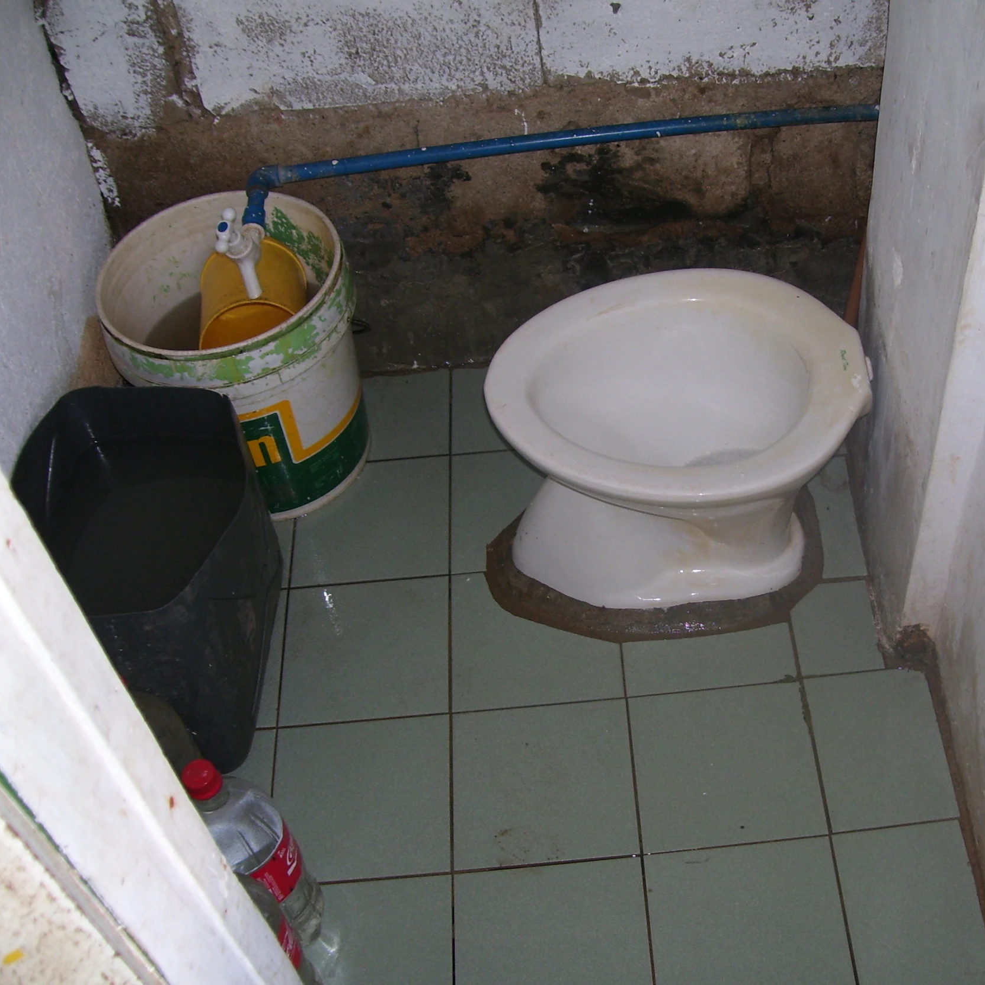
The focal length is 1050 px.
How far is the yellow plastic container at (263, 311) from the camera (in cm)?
180.7
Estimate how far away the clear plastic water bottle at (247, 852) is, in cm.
136.4
